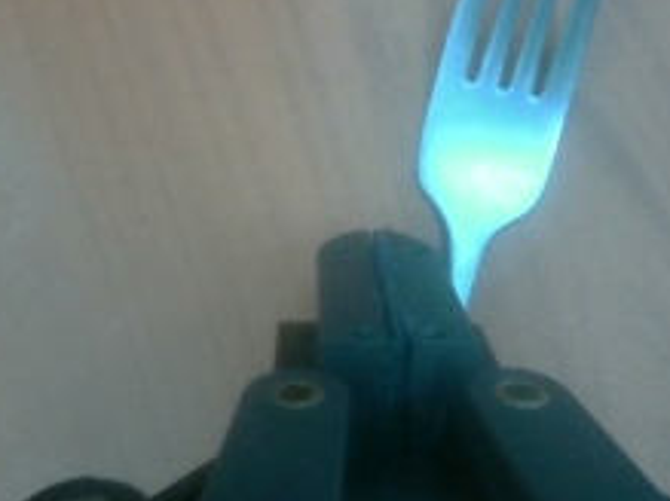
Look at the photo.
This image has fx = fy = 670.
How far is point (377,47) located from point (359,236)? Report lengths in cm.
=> 3.5 cm.
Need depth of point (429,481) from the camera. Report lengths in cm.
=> 7.8 cm.
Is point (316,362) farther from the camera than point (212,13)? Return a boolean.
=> False
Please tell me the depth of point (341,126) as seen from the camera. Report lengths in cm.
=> 12.2 cm.
